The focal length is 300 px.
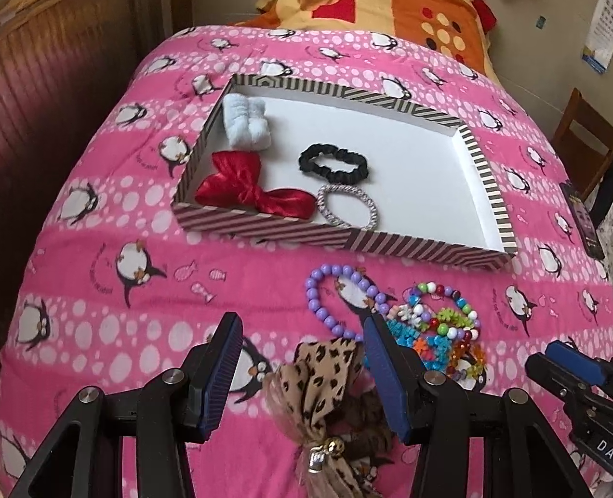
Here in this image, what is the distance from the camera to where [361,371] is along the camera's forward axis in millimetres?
209

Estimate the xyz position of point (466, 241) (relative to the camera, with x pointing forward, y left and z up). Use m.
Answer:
(0.291, -0.174, 0.009)

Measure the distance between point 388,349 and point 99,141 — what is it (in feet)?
1.21

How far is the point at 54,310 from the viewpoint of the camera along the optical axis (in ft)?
0.61

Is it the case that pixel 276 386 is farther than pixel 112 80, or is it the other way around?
pixel 112 80

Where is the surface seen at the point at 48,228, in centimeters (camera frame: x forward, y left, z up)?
(22.1, 26.7, 2.2)

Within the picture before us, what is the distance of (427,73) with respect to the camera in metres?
0.45

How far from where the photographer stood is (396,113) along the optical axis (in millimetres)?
369

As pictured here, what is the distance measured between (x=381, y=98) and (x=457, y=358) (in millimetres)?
323

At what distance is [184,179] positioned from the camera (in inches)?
9.20

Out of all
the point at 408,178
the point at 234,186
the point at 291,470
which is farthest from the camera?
the point at 408,178

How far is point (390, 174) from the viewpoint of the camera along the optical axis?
319 millimetres

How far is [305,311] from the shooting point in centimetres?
22.9

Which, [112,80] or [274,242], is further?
[112,80]

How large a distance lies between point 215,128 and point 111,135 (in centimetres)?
13.7

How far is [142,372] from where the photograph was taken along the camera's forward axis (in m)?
0.18

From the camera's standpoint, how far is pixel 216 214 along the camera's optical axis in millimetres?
223

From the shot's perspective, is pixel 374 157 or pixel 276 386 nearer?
pixel 276 386

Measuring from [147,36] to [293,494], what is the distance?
2.811ft

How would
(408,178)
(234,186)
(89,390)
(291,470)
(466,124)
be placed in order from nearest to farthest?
(89,390), (291,470), (234,186), (408,178), (466,124)

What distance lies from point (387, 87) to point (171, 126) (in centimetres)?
33.1

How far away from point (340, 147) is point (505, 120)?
389 millimetres

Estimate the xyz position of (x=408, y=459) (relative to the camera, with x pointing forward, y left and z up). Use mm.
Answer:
(175, -79, -161)
